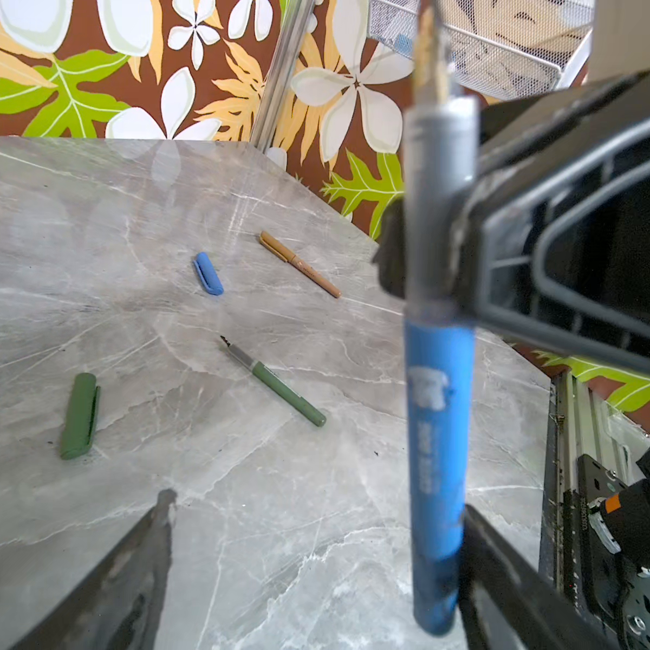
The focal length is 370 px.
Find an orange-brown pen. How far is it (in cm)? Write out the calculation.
Pixel: (281, 251)
Edge pixels: (259, 234), (340, 296)
Apparent size = √((340 − 259)² + (296 − 234)²) = 102 px
Physical size ≈ 13.7 cm
Depth = focal length × physical size ÷ apparent size = 370 × 13.7 ÷ 102 = 49.7 cm
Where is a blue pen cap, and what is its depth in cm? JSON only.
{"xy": [202, 262], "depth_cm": 40.6}
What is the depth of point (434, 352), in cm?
6.0
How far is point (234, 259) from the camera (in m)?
0.454
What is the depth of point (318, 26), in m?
0.663
